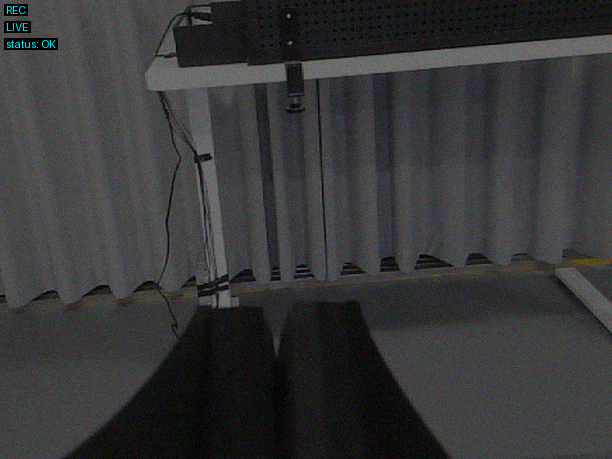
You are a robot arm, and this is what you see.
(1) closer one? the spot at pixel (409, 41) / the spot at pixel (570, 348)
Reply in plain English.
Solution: The spot at pixel (409, 41) is the nearer one.
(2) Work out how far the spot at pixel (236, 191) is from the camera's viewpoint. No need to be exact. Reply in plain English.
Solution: Somewhere near 1.9 metres.
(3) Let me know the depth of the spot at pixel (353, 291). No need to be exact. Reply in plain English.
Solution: Looks like 2.0 metres.
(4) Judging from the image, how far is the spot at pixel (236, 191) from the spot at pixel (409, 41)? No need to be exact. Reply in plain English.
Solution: About 0.9 metres apart.
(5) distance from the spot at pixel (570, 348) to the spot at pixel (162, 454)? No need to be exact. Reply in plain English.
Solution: Looks like 1.8 metres.
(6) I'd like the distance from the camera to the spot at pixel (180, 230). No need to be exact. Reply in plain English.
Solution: Roughly 2.0 metres from the viewpoint.
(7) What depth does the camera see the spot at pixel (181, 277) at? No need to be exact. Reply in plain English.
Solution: About 2.0 metres.
